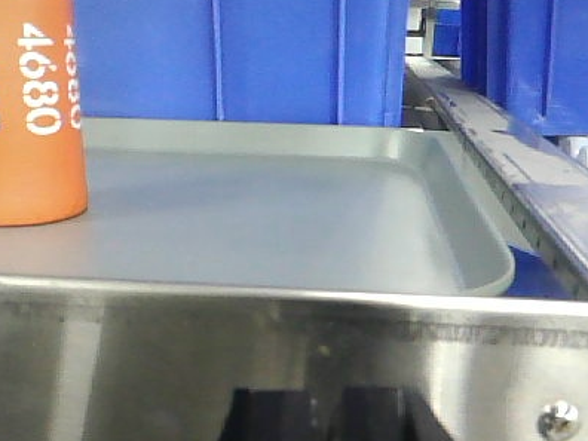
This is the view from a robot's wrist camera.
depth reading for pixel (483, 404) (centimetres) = 12.0
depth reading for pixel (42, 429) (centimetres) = 12.3
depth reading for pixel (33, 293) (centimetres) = 11.8
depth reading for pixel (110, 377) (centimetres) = 12.0
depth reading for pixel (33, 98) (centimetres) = 25.5
